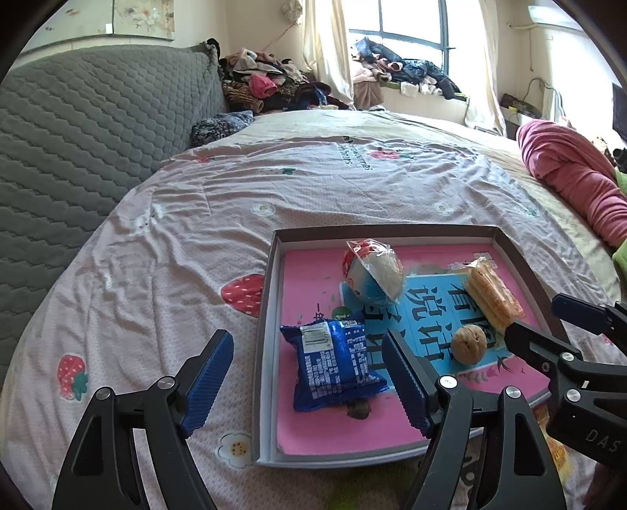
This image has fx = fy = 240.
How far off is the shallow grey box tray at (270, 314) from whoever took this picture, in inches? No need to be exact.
Around 8 in.
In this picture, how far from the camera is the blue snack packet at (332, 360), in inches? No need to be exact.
Around 7 in.
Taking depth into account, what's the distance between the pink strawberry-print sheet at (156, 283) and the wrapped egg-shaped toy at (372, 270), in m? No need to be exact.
Around 0.25 m.
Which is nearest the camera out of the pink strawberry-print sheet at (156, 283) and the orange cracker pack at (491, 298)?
The orange cracker pack.
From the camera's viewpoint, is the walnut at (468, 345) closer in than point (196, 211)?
Yes.
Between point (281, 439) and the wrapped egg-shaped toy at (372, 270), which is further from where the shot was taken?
The wrapped egg-shaped toy at (372, 270).
